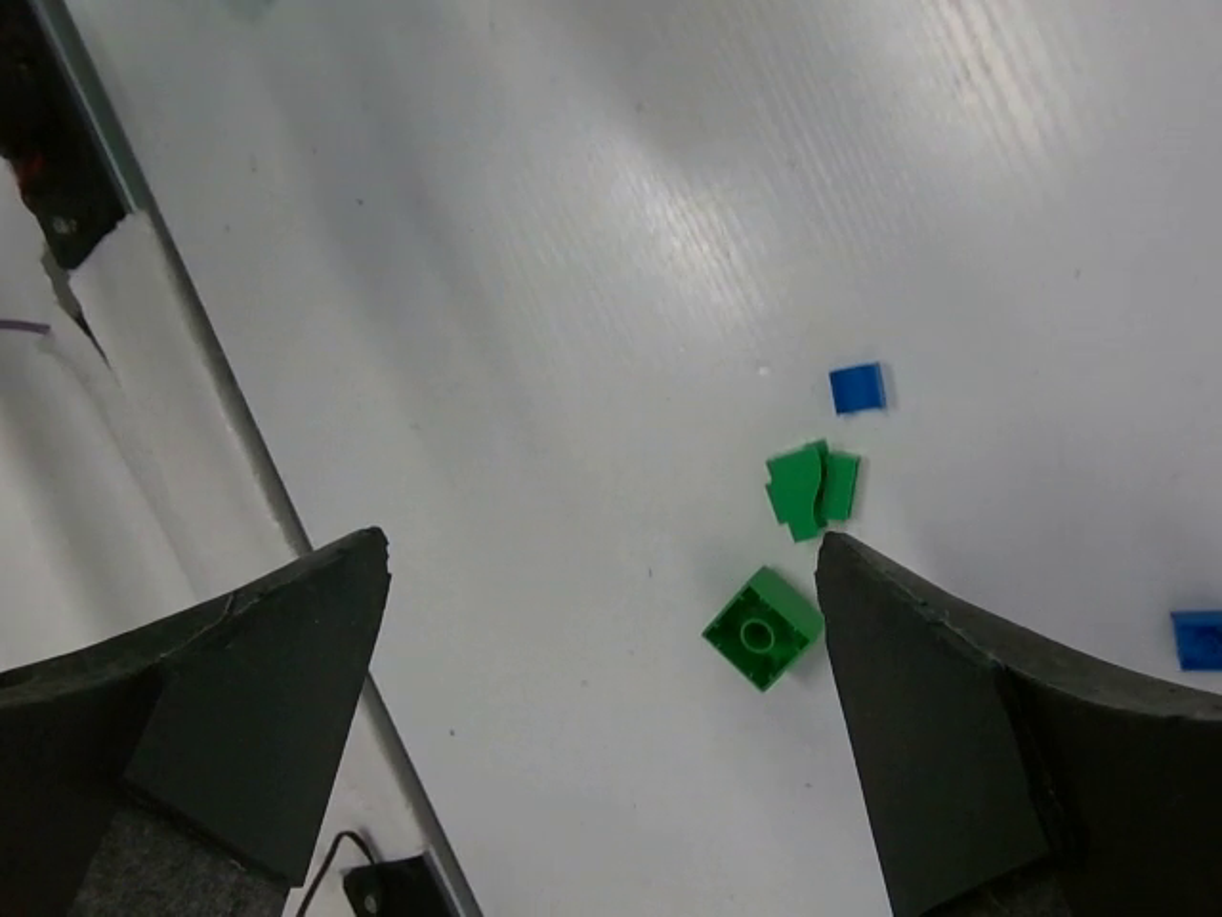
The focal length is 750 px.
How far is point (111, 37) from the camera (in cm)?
42.0
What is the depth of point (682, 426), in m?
0.299
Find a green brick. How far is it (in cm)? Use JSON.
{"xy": [764, 627], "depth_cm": 28.1}
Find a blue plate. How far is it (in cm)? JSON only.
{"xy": [860, 390], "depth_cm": 25.9}
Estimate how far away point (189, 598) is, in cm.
50.1
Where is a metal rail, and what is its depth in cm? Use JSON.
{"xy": [231, 409], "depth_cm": 42.7}
